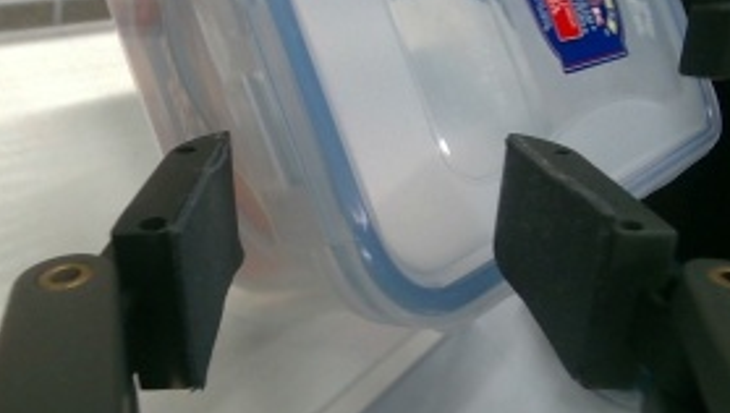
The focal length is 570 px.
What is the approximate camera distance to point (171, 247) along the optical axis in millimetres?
75

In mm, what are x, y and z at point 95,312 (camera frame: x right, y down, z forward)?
(-31, 12, 63)

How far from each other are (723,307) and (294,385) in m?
0.305

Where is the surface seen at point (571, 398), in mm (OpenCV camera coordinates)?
(160, 150, 455)

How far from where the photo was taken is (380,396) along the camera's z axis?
37.0cm

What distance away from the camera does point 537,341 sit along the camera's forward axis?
18.92 inches

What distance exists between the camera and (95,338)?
0.193ft

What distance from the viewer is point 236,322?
13.94 inches

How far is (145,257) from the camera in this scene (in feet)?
0.246

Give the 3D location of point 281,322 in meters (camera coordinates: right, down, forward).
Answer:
(-0.055, 0.075, 0.368)

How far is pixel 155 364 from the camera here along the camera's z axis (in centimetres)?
8.0

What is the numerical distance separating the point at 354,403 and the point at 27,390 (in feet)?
1.054

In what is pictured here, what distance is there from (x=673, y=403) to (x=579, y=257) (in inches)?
0.86

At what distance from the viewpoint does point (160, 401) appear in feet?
0.993

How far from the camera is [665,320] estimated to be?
0.246ft
